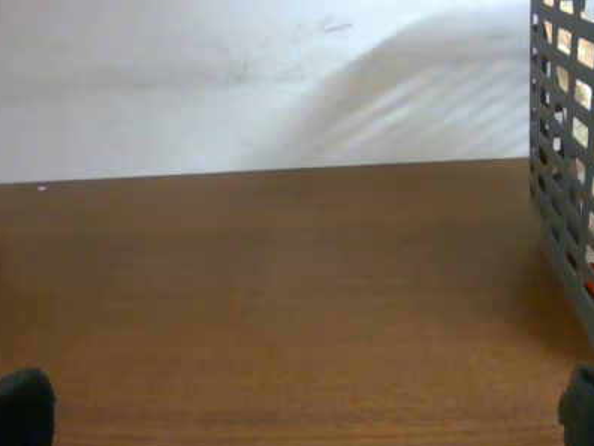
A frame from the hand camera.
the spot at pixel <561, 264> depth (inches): 14.4
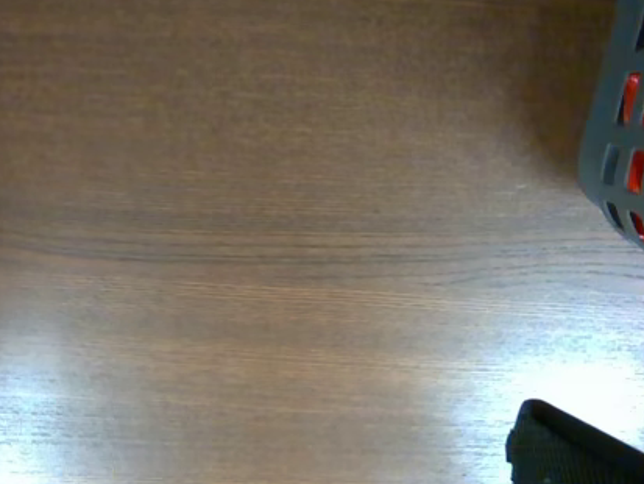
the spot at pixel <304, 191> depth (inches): 12.7
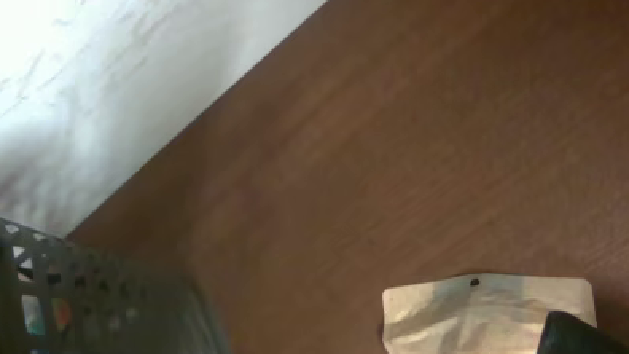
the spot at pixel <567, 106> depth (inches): 16.5
